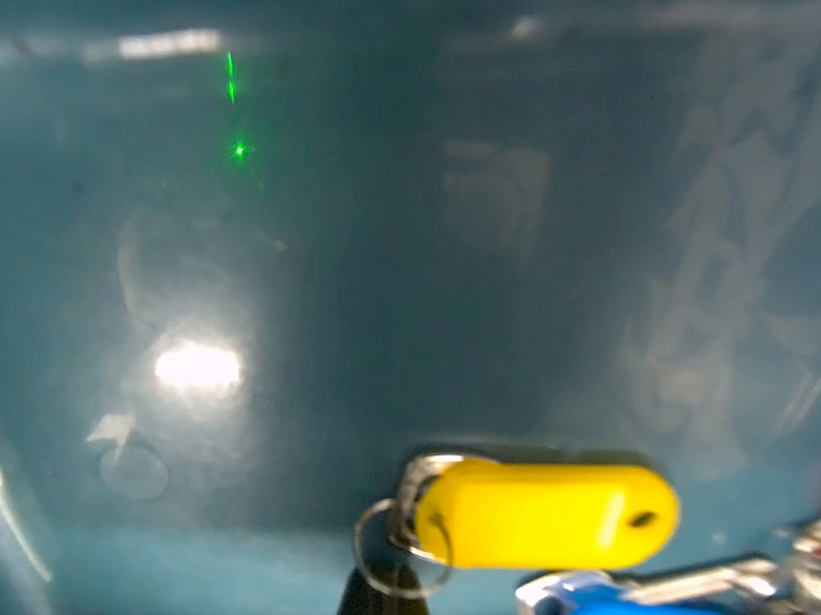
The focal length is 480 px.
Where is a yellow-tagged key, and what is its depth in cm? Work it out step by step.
Position in the image: (499, 514)
Edge pixels: (415, 512), (679, 516)
Size in the image = √((679 − 415)² + (516 − 512)²) = 264 px
True size ≈ 4.9 cm
Distance = focal length × true size ÷ size in the image = 480 × 4.9 ÷ 264 = 8.9 cm
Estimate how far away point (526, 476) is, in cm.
8.7
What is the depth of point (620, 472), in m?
0.09
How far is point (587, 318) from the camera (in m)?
0.07
